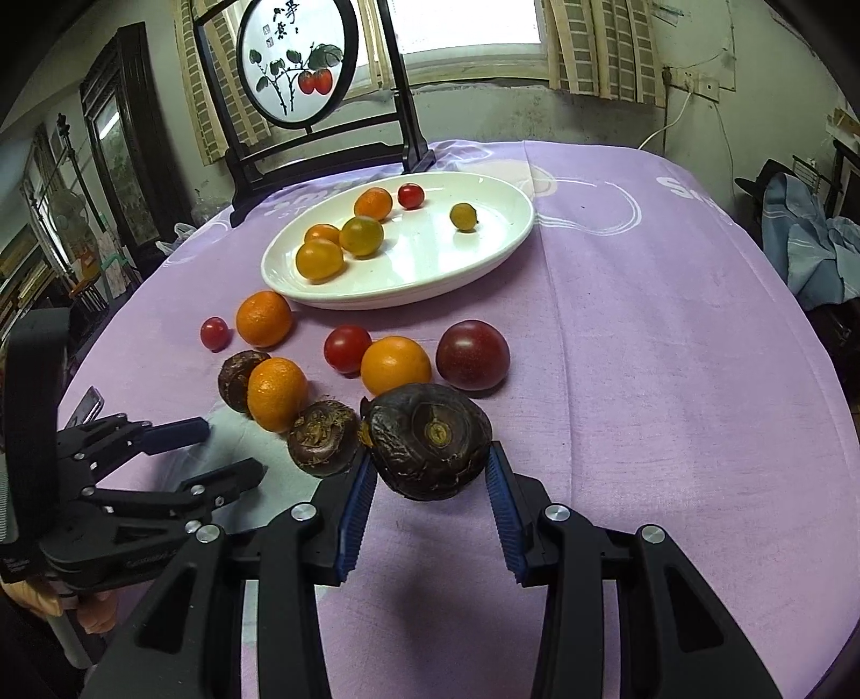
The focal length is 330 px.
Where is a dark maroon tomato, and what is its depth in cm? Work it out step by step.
Pixel: (473, 355)
Endpoints: (436, 355), (509, 355)
Span in pixels = 509 - 436 = 73 px
Physical span ≈ 3.9 cm
Distance = focal length · physical span / span in pixels = 330 · 3.9 / 73 = 17.6 cm
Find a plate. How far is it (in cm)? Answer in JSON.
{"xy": [425, 258], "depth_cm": 27.1}
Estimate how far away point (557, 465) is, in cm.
14.7
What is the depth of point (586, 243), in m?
0.253
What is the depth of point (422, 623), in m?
0.109
